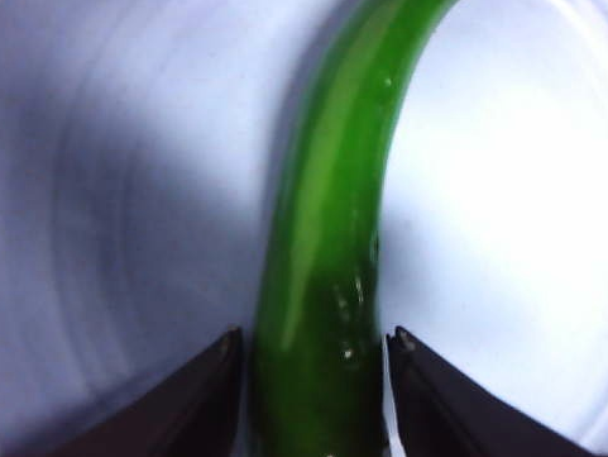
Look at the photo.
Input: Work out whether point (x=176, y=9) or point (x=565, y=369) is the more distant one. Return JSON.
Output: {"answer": "point (x=565, y=369)"}
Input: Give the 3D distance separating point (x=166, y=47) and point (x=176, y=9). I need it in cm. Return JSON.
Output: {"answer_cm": 1.0}
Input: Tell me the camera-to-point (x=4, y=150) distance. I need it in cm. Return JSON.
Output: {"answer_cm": 13.0}
